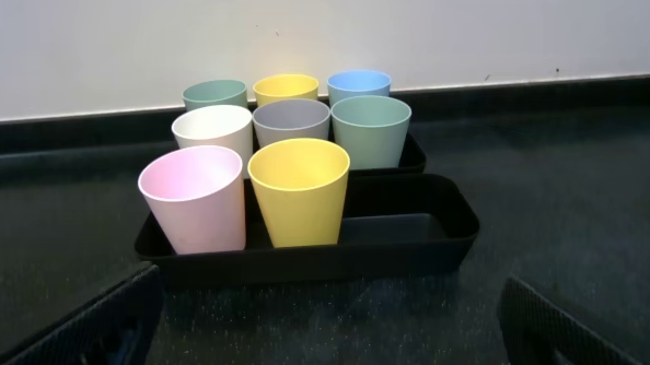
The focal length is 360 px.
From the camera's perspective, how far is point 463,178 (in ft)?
1.288

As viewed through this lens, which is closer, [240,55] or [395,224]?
[395,224]

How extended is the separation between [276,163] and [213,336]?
0.134 metres

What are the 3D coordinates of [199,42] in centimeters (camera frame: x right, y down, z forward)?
(-15.4, -17.2, 42.7)

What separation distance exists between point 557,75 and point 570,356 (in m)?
0.547

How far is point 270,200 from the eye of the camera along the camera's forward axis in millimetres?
239

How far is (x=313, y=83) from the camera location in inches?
16.21

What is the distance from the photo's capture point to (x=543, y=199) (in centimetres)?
35.9

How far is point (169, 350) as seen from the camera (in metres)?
0.230

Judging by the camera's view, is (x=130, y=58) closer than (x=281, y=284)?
No

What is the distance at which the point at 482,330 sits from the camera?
24.1cm

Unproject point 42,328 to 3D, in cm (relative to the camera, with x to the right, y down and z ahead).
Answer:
(-5.2, 2.7, 6.3)

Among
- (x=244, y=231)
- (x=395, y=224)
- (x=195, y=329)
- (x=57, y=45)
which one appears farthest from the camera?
(x=57, y=45)

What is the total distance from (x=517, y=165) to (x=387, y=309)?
0.260 meters

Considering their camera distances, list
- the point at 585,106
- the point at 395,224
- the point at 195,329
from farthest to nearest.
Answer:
the point at 585,106, the point at 395,224, the point at 195,329

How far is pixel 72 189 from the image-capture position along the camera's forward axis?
39.1 centimetres

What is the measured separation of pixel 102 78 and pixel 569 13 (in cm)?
60.4

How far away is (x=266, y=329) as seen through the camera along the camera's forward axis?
24.3cm

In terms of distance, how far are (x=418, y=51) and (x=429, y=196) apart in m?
0.231

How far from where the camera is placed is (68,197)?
0.379 m

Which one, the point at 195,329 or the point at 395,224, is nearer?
the point at 195,329

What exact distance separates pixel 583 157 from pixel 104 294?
498mm

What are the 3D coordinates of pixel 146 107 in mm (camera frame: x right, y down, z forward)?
(-238, -100, 460)
